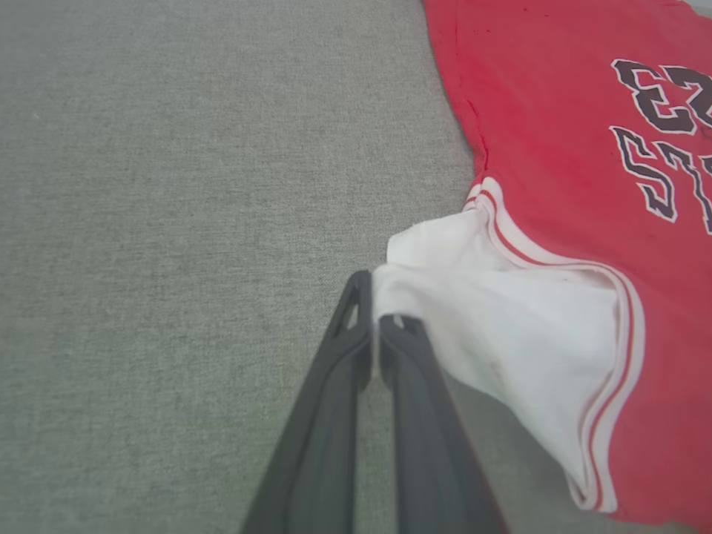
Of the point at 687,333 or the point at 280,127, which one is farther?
the point at 280,127

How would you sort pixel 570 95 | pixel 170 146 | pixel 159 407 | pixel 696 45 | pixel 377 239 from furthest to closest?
pixel 696 45 → pixel 570 95 → pixel 170 146 → pixel 377 239 → pixel 159 407

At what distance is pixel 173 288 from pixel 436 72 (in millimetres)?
204

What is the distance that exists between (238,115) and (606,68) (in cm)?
26.2

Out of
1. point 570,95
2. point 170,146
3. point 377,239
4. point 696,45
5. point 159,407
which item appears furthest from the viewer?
point 696,45

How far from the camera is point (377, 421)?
5.30 inches

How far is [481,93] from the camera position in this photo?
22.2 centimetres

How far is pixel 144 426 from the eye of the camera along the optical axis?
13.8 cm

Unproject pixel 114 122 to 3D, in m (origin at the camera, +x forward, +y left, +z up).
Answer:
(0.200, 0.130, 0.078)

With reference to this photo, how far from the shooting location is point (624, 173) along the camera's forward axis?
0.194 meters

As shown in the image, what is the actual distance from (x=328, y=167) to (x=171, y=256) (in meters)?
0.085

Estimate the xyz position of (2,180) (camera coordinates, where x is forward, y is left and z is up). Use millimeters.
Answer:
(181, 172, 42)

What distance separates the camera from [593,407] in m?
0.127

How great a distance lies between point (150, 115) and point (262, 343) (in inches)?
5.77

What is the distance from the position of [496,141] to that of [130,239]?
19.4cm

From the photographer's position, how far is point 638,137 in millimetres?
209

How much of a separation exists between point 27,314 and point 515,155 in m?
0.242

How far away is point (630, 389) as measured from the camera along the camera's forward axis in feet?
0.441

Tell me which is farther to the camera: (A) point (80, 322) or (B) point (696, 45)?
(B) point (696, 45)

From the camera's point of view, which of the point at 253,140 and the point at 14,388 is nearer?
the point at 14,388

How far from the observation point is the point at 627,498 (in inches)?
4.98

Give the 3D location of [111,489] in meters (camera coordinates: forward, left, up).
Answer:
(0.130, 0.084, -0.077)

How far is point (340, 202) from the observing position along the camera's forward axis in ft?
0.587
